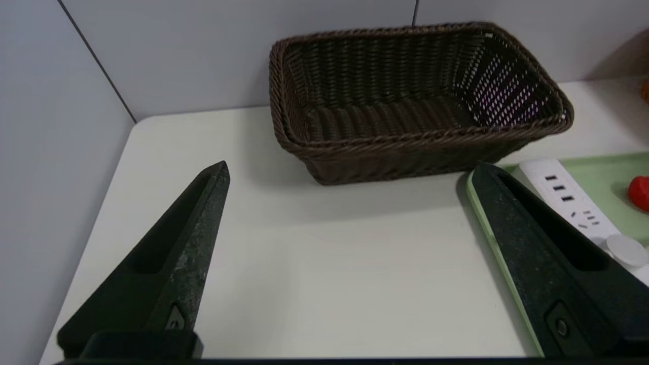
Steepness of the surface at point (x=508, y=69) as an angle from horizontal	76 deg
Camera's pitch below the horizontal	52 deg
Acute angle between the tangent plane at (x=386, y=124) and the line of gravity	89 deg
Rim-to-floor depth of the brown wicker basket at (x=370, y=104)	9.4 cm
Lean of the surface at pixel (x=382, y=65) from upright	7 deg
